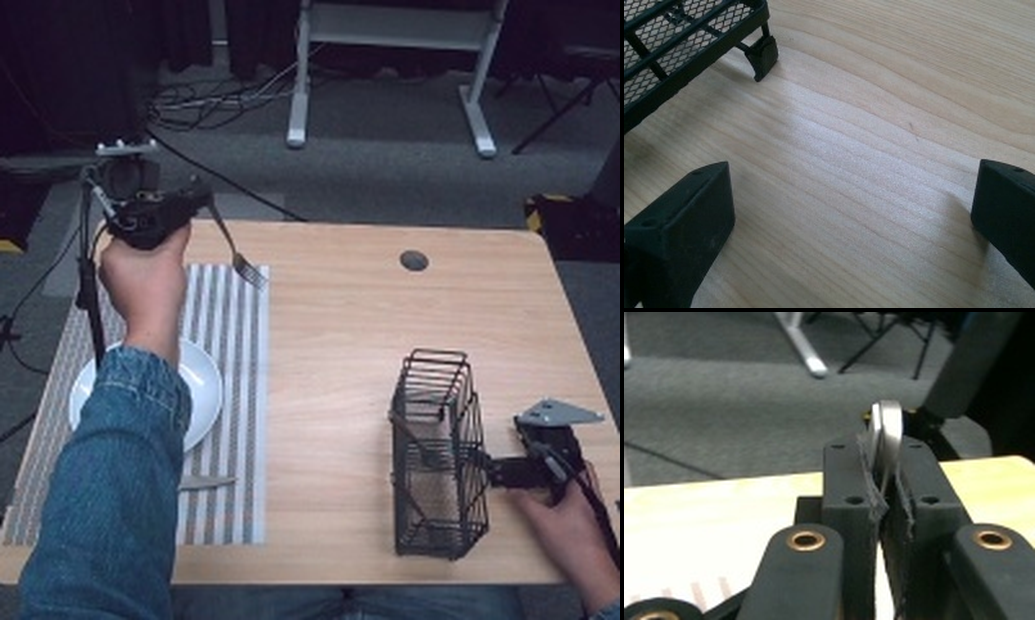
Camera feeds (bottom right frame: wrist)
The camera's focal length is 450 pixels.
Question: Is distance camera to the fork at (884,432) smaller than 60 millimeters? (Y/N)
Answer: N.

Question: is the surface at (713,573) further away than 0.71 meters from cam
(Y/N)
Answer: N.

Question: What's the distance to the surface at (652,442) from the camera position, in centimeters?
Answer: 138.3 centimeters.

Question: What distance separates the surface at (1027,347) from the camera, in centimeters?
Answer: 144.9 centimeters.

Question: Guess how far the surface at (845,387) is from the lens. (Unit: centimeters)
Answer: 196.8 centimeters.

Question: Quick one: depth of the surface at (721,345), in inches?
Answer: 74.8 inches.

